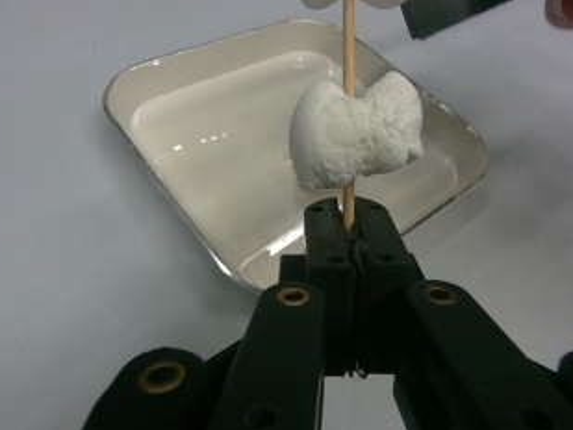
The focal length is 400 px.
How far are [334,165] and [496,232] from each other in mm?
137

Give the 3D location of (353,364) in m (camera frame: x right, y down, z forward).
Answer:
(0.014, 0.030, 0.080)

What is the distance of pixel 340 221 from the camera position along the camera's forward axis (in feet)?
0.324

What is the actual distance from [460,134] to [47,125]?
0.209m

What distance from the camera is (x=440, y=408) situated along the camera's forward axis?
2.33 inches

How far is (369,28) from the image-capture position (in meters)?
0.288

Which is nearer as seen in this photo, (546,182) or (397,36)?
(546,182)

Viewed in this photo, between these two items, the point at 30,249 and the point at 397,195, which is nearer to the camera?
the point at 30,249

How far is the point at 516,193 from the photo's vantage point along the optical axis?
0.688 feet

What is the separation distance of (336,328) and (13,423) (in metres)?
0.115

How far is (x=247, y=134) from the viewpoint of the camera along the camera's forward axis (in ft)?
0.686

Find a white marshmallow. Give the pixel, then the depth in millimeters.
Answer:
(356, 136), 92 millimeters

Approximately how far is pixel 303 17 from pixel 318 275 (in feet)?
0.847

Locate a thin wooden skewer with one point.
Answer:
[347,34]

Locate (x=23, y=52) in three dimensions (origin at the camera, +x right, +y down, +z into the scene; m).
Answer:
(-0.146, -0.090, 0.228)

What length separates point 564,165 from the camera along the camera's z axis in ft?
0.747

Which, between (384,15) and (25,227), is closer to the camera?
(25,227)

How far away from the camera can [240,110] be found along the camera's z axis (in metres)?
0.219

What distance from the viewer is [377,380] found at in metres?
0.146
